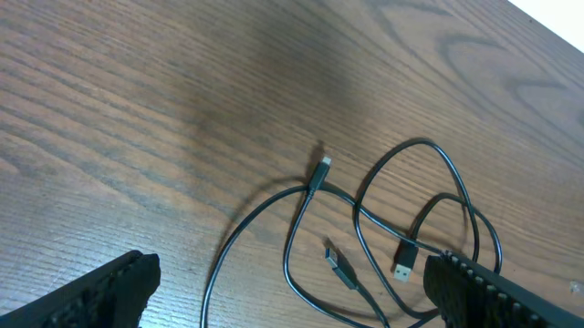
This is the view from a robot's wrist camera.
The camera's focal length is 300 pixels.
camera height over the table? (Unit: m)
around 0.236 metres
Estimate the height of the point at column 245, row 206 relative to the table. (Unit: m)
around 0.000 metres
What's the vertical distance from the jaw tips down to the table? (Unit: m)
around 0.143 metres
